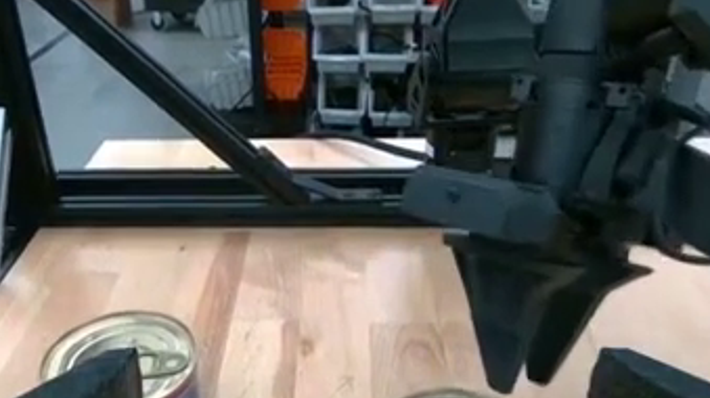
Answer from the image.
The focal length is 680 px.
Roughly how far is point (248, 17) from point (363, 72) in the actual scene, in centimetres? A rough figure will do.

56

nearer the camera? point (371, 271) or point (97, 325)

point (97, 325)

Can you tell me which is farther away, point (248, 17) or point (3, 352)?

point (248, 17)

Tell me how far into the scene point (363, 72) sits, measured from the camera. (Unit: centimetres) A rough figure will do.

222

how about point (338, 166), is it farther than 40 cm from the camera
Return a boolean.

true

